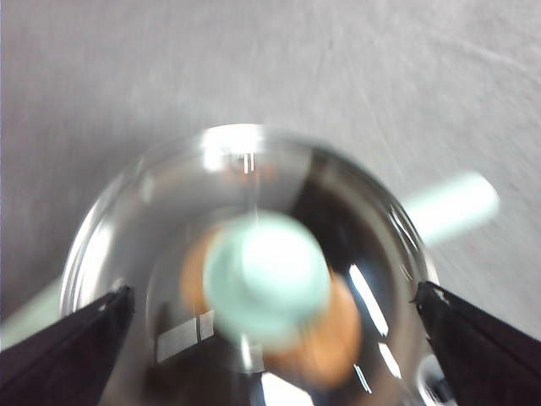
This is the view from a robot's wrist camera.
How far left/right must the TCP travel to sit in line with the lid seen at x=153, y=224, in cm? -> Close to 5.9 cm left.
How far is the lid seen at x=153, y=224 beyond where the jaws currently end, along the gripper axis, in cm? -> 6.0 cm ahead.
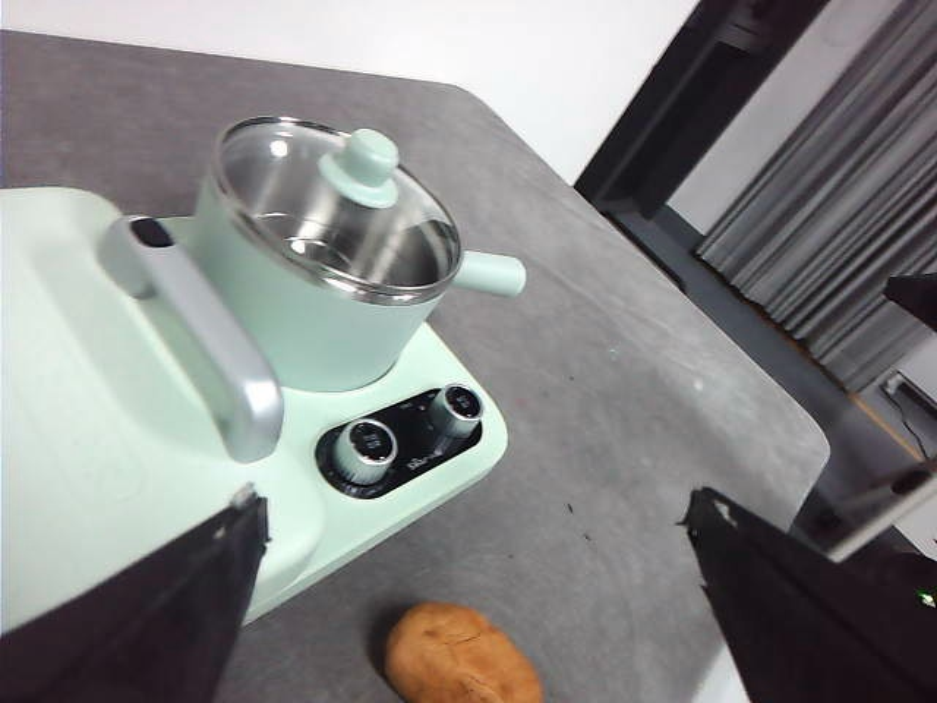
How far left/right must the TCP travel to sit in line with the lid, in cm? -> Close to 9.6 cm left.
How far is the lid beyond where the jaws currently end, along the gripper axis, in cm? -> 29.0 cm ahead.
